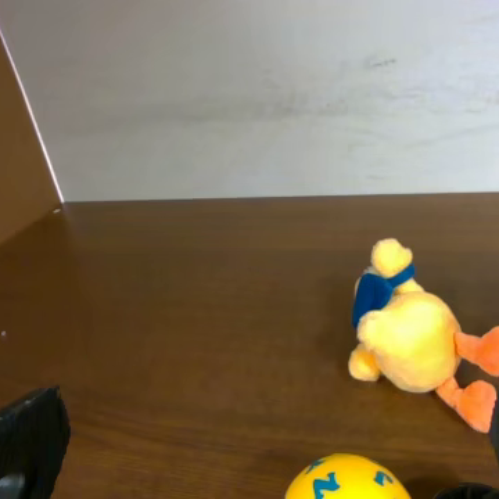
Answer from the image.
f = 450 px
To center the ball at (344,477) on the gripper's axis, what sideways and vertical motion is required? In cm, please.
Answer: right 2.8 centimetres, down 10.6 centimetres
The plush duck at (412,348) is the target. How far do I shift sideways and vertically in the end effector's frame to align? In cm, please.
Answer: right 8.3 centimetres, down 11.2 centimetres
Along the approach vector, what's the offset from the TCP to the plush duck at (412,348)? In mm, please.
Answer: 162 millimetres
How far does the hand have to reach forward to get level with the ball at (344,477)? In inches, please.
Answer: 2.5 inches
